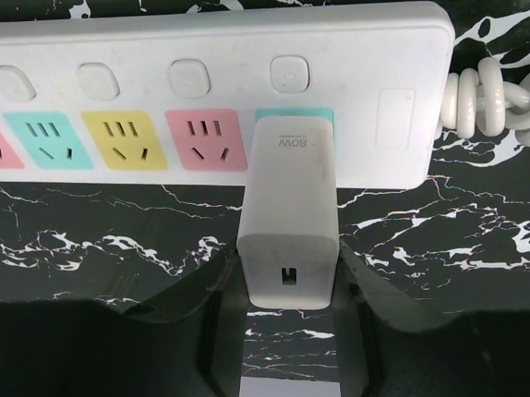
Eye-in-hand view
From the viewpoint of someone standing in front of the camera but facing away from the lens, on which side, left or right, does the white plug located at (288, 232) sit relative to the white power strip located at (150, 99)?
Right
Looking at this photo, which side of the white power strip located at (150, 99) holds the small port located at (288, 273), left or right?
Right
